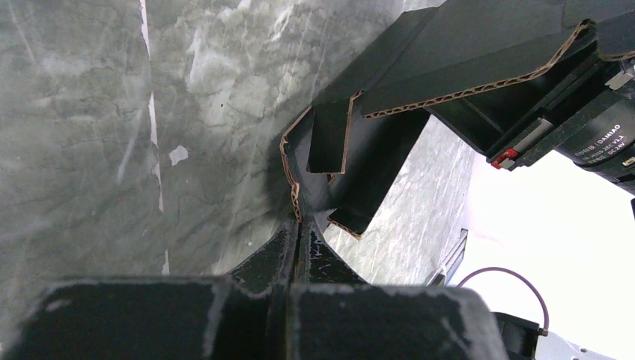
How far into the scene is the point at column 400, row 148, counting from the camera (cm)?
23.9
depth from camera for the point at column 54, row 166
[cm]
9.0
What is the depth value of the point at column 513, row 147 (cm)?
22.3
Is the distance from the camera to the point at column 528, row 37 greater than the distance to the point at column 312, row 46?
no
